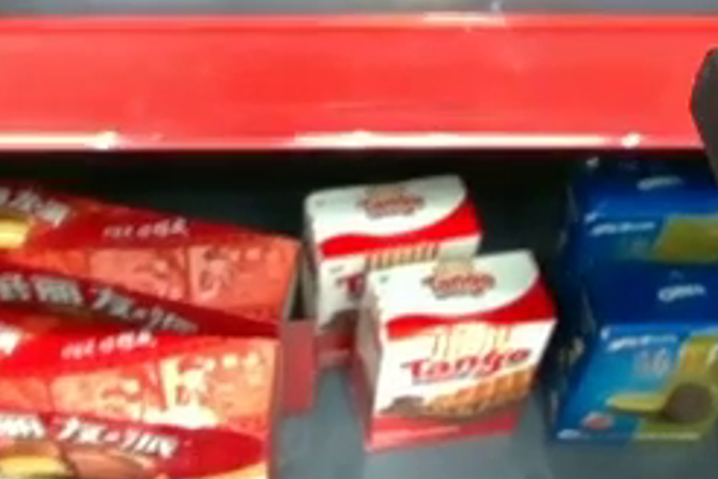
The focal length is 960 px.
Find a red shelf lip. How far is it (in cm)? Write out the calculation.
Location: (164, 83)
Opposite edges: (370, 14), (371, 146)
Size in pixels = √((371 - 370)² + (146 - 14)²) = 132 px
Actual size ≈ 4.3 cm
Distance = focal length · actual size / size in pixels = 960 · 4.3 / 132 = 31.3 cm
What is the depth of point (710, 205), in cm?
54.8
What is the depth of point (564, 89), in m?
0.310
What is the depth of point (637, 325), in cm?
51.9
